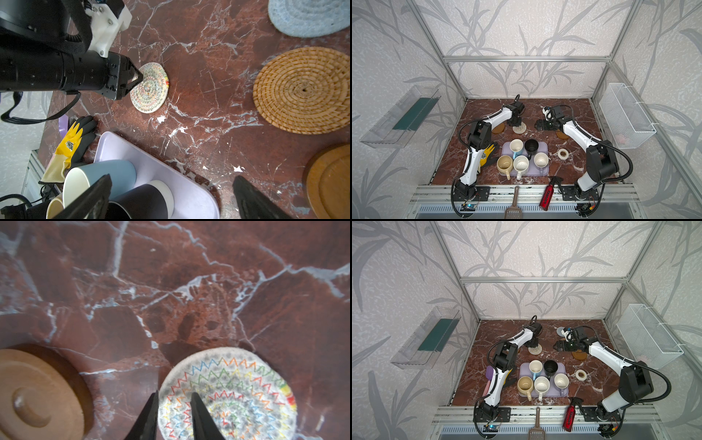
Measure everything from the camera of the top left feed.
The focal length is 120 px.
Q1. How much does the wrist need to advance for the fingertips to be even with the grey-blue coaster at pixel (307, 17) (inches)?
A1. about 5.3 inches

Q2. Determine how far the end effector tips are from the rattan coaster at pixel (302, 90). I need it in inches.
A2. about 7.9 inches

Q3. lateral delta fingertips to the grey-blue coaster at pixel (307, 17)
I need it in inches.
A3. right by 7.3 inches

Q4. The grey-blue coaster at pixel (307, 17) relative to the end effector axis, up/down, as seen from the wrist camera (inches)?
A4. up by 4.6 inches

